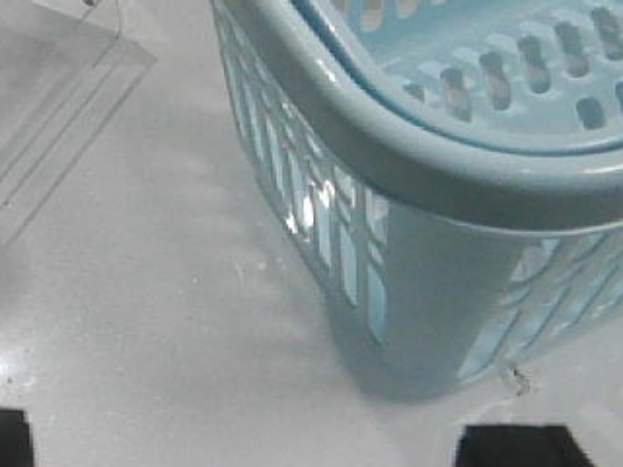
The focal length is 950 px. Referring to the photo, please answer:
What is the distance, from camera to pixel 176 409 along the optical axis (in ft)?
1.233

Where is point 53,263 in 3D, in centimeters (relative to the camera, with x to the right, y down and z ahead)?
(-11.3, 1.3, 41.4)

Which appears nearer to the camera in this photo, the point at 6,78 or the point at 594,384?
the point at 594,384

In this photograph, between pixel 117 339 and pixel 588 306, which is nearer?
pixel 588 306

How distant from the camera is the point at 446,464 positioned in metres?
0.365

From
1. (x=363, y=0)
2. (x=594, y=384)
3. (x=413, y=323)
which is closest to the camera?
(x=413, y=323)

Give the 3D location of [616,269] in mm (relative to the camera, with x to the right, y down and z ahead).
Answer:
(103, 12, 332)

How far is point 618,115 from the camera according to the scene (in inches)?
17.92

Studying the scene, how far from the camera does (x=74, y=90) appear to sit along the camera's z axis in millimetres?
471

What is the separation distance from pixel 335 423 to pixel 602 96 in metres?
0.207

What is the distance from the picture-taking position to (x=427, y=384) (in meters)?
0.365

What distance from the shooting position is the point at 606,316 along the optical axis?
0.387 m

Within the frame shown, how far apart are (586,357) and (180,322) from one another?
0.545 feet

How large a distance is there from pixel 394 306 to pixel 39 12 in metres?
0.287

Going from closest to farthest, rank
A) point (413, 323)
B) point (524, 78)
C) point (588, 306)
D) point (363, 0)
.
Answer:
1. point (413, 323)
2. point (588, 306)
3. point (363, 0)
4. point (524, 78)

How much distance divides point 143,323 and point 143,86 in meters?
0.135

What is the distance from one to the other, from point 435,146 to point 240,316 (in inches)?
8.01

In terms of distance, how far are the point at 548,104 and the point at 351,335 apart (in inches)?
6.02

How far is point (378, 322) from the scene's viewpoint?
34.4 cm

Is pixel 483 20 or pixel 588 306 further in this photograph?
pixel 483 20

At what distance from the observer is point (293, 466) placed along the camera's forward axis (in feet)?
1.192

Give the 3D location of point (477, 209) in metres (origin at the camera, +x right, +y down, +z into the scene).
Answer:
(0.037, -0.005, 0.216)

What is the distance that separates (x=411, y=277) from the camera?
0.295 metres
